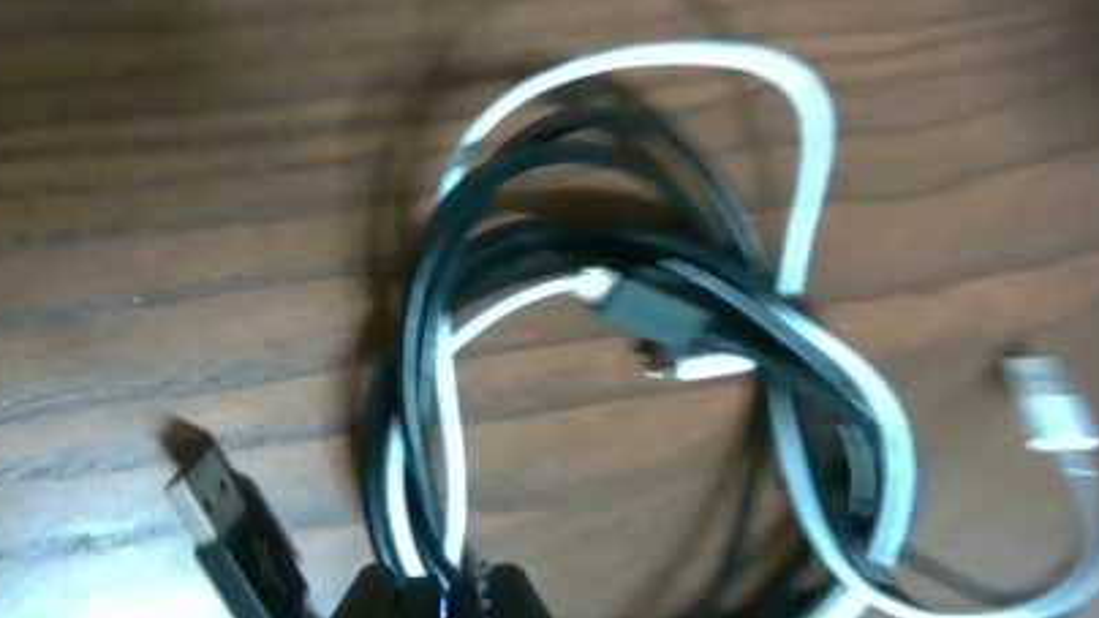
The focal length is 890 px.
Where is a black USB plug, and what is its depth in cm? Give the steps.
Pixel: (248, 559)
Edges: (212, 582), (283, 537)
Apparent span = sqrt((283 - 212)^2 + (582 - 537)^2) = 84 px
Real span ≈ 1.5 cm
Depth = focal length * real span / apparent span = 890 * 1.5 / 84 = 15.9 cm
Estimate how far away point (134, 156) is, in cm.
14.8
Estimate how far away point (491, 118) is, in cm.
17.2
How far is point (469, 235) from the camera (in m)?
0.170
